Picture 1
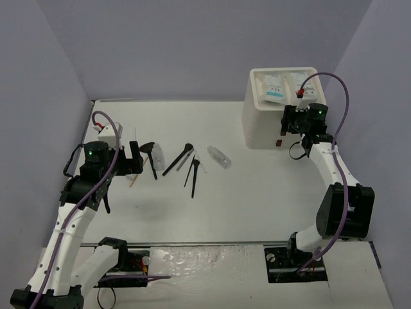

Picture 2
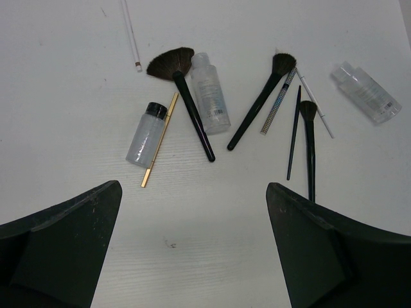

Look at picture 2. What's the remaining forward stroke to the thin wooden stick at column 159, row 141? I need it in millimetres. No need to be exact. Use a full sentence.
The approach depth from the fingertips to the thin wooden stick at column 159, row 141 is about 173 mm.
